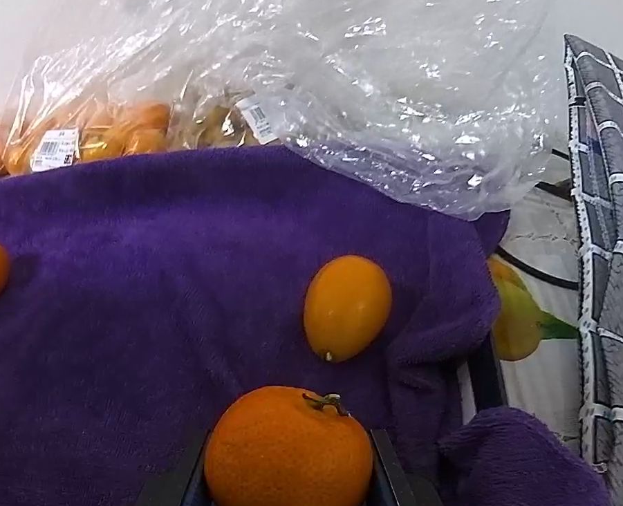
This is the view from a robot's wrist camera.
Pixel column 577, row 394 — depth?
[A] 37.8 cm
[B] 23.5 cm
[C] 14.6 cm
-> C
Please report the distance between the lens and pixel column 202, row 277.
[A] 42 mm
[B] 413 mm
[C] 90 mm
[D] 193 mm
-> D
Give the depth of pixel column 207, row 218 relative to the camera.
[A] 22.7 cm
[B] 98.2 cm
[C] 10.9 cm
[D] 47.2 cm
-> A
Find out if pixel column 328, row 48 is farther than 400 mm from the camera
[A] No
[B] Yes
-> A
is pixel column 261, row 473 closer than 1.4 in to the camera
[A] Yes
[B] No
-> B
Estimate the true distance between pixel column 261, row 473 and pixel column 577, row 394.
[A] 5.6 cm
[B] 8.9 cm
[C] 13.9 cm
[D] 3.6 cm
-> C
